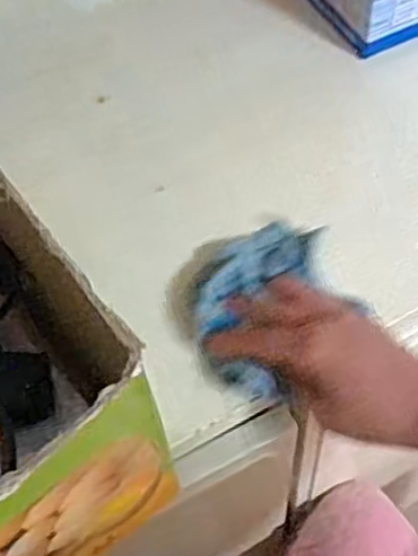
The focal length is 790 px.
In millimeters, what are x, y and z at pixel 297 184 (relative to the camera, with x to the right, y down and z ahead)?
(65, -68, 570)

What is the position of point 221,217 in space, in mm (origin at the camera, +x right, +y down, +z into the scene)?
(10, -43, 560)

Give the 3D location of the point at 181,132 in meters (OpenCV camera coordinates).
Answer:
(-0.020, -0.110, 0.603)

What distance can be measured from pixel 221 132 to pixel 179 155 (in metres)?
0.039

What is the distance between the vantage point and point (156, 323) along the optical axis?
506 millimetres

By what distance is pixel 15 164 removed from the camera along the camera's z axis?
0.564 meters

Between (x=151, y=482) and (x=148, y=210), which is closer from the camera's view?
(x=151, y=482)

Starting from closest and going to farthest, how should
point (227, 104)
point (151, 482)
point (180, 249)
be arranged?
point (151, 482), point (180, 249), point (227, 104)

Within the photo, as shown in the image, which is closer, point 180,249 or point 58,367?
point 58,367

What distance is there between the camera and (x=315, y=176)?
0.571m

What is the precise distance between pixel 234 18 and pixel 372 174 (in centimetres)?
19.8

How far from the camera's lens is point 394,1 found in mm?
593

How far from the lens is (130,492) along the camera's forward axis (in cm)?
39.4

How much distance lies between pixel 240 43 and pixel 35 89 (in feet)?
0.546

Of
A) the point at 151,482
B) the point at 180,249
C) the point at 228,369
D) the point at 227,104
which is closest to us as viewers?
the point at 151,482

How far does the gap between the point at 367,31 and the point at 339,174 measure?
5.27 inches

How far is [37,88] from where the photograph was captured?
61.2 cm

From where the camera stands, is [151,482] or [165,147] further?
[165,147]

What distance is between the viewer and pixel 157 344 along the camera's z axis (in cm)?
50.1

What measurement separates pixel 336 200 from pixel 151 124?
15.4cm

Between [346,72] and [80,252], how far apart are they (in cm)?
26.1

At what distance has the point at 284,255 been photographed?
0.516m

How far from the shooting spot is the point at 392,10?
0.600 meters
